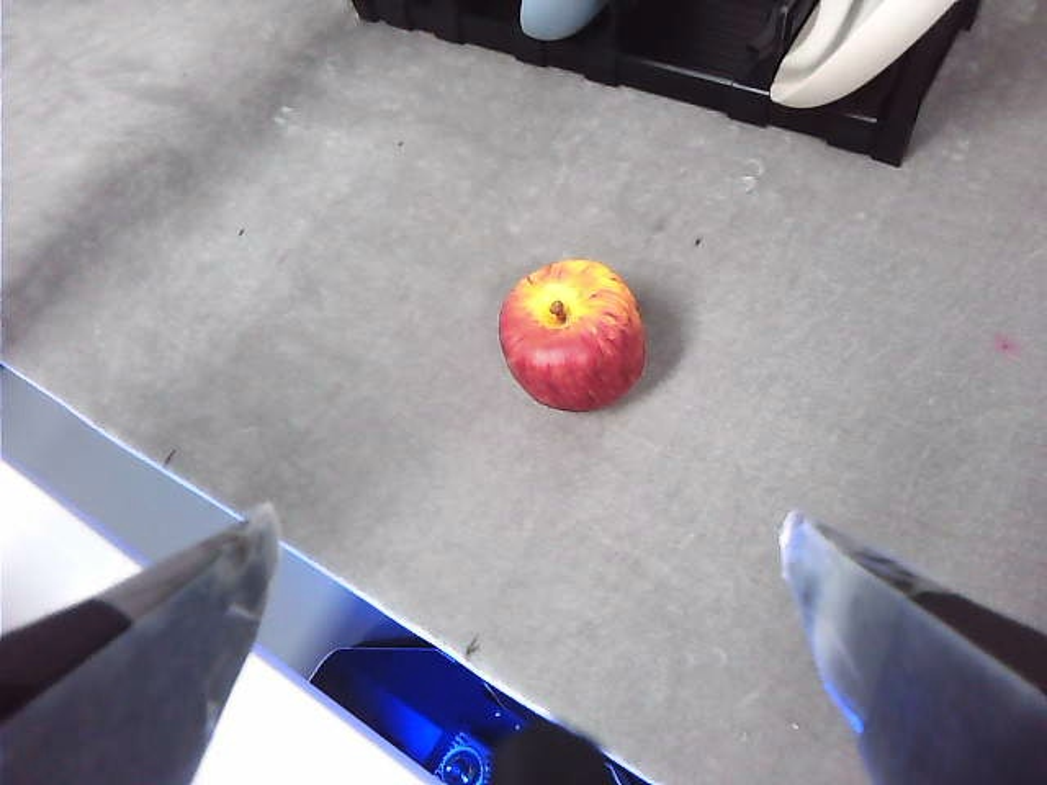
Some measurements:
### Hey, how wide's the apple? Use m.
About 0.067 m

